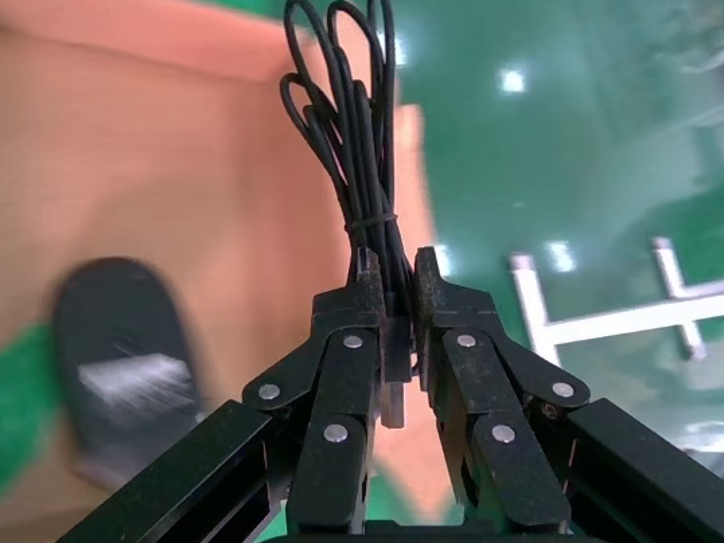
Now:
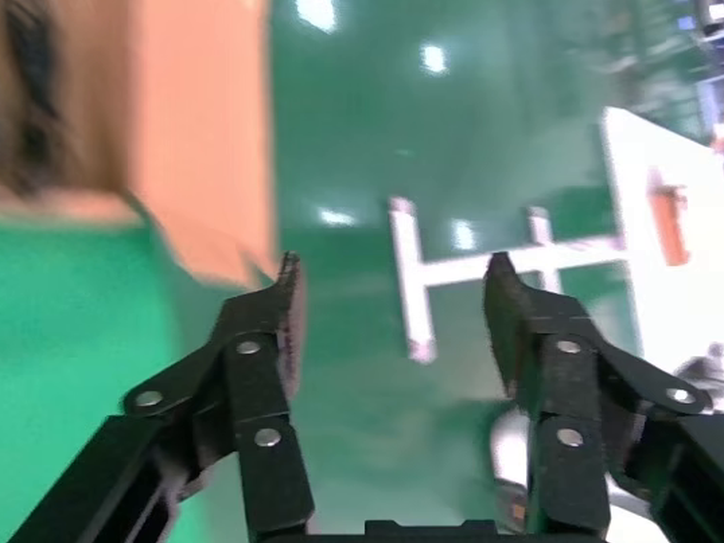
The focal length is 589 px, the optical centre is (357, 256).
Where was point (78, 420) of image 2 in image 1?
out of view
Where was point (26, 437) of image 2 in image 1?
out of view
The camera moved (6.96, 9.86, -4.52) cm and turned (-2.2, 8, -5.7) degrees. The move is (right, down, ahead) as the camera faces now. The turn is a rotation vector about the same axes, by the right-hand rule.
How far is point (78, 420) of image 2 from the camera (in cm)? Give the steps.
Same point in image 1: out of view, so can't triangulate
Estimated depth ≈ 34.6 cm
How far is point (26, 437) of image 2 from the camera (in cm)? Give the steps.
Same point in image 1: out of view, so can't triangulate
Estimated depth ≈ 32.4 cm
